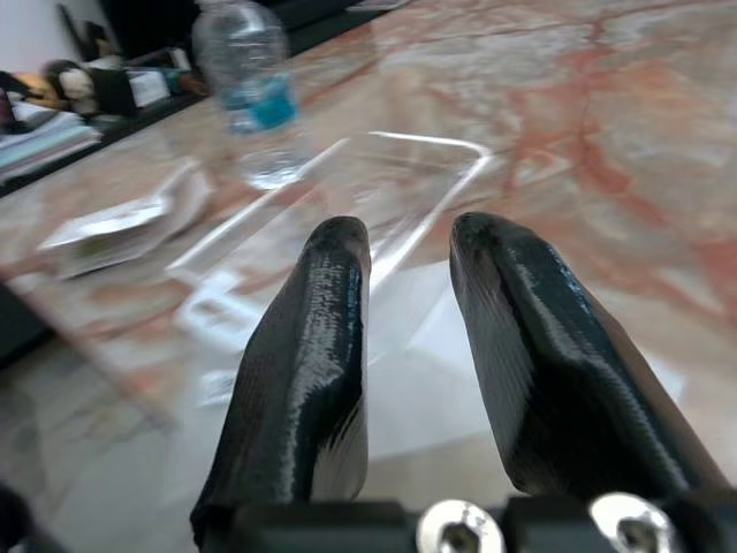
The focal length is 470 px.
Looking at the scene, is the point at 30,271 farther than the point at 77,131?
No

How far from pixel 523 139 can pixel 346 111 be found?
0.18 m

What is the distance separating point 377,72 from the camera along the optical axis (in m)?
0.51

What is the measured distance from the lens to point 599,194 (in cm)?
26.4

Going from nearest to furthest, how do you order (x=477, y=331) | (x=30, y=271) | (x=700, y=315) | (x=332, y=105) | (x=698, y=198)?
(x=477, y=331), (x=700, y=315), (x=698, y=198), (x=30, y=271), (x=332, y=105)

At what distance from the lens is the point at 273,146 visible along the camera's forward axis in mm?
315

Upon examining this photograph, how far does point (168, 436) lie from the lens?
0.601ft

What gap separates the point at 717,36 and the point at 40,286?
1.883ft

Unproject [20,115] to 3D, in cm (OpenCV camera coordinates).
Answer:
(-68.7, -30.8, 92.5)

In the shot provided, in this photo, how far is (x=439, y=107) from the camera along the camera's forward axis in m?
0.40

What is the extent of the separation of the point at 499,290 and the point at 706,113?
13.35 inches

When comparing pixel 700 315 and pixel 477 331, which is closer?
pixel 477 331

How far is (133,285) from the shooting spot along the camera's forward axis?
0.27m

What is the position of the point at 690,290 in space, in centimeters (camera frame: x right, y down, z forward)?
(13.7, 0.8, 20.0)

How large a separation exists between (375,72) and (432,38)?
12.2 cm

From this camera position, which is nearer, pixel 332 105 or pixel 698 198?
pixel 698 198

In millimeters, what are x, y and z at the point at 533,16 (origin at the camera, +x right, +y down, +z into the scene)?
(202, -312, 572)

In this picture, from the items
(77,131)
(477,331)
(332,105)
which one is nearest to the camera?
(477,331)

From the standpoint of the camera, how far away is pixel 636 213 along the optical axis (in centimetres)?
24.5

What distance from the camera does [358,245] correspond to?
0.270 ft

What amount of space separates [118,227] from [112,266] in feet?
0.10

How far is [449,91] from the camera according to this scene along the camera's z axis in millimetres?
424

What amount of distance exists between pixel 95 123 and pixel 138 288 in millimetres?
920
